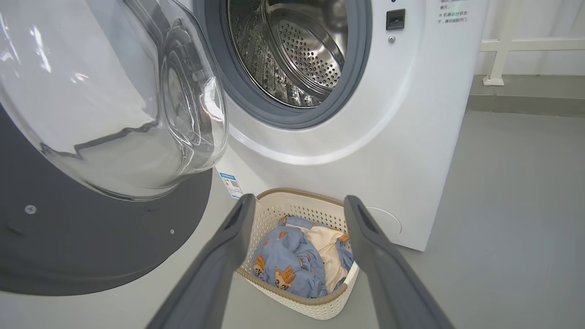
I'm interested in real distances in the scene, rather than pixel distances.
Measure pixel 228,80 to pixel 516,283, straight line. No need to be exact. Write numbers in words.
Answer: Sixty-eight centimetres.
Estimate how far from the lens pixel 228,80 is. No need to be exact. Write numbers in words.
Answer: Forty-six centimetres.
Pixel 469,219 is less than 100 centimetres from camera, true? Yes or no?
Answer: Yes.
